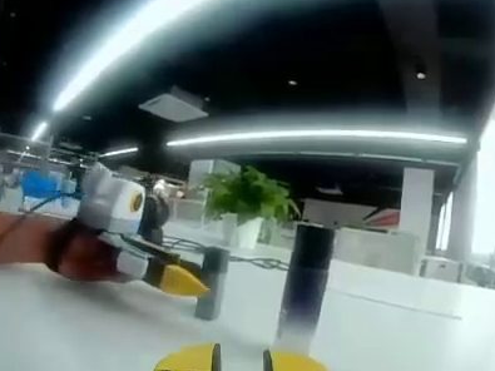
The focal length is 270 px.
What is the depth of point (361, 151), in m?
4.085
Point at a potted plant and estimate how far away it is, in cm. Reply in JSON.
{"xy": [247, 197], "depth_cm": 97.1}
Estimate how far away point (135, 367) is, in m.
0.161
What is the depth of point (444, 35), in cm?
144.2
